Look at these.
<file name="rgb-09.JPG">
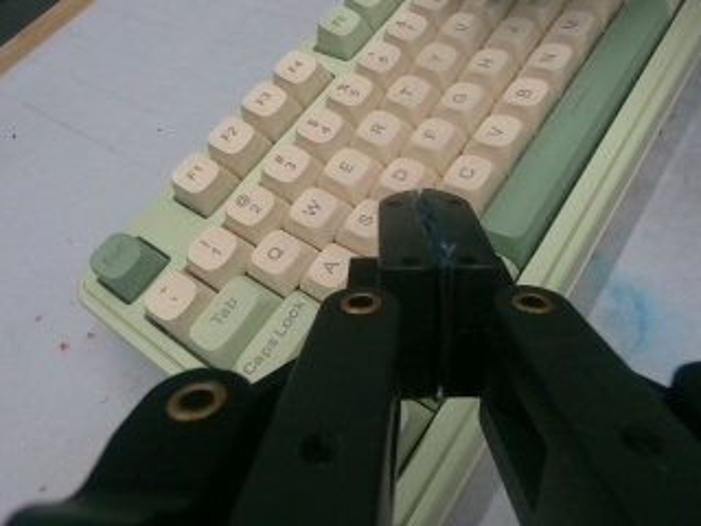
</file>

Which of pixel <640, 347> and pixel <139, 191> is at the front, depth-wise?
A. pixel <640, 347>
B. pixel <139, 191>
A
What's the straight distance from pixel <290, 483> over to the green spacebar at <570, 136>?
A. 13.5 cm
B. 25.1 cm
A
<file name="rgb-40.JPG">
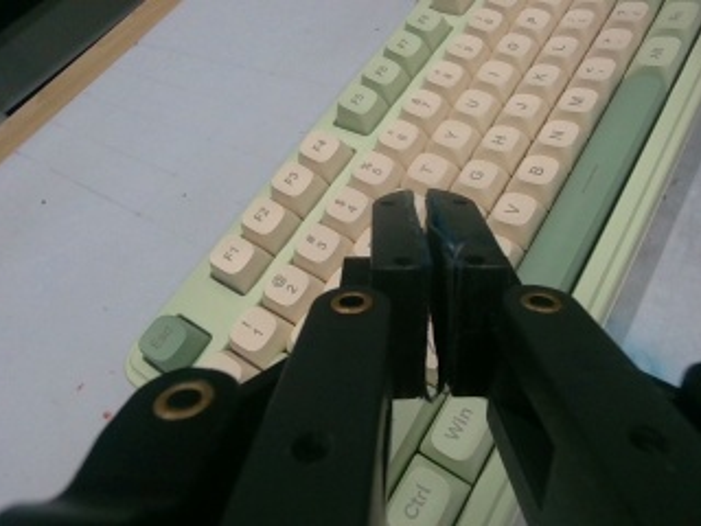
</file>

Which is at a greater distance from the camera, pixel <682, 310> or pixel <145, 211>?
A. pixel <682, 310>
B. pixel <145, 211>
B
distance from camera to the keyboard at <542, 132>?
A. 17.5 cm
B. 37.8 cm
A
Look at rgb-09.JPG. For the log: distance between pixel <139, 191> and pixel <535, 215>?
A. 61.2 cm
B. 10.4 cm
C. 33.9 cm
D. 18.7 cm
D
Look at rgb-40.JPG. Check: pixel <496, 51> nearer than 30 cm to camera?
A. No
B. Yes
B
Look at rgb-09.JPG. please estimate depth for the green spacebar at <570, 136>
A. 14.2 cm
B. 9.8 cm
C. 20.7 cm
A
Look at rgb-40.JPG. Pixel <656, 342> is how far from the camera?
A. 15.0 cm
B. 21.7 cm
A
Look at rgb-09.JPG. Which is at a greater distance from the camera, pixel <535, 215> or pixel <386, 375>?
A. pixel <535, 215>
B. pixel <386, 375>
A
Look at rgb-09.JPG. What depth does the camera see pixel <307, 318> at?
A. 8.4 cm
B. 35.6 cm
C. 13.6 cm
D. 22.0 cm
C
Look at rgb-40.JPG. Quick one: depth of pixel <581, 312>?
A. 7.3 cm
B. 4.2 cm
A
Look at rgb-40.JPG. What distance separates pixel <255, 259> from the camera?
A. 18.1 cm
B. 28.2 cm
A
